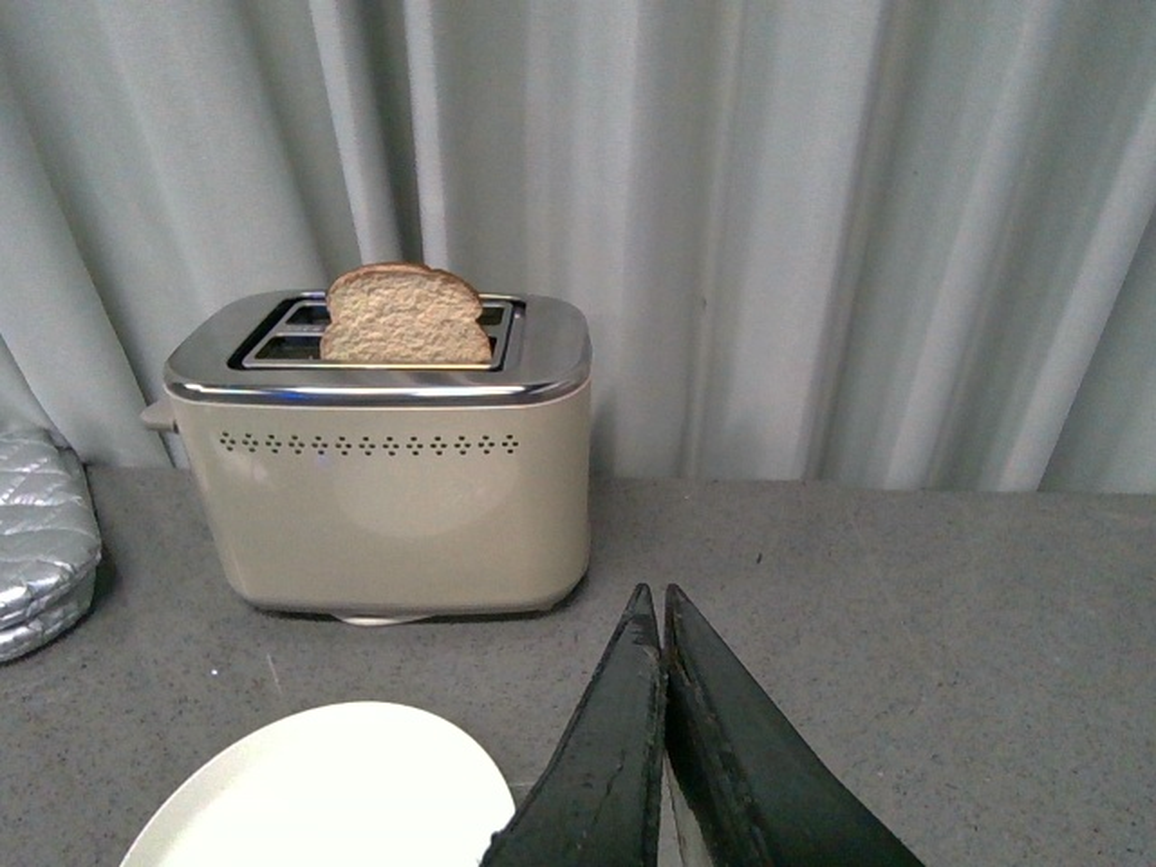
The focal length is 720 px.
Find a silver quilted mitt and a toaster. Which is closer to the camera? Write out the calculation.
Silver quilted mitt: at (49, 537), depth ≈ 49.0 cm
Toaster: at (371, 492), depth ≈ 41.9 cm
Compare the depths: 41.9 < 49.0
Closer: toaster
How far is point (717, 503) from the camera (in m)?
0.618
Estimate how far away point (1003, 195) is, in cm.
51.3
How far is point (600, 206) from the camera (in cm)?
54.8
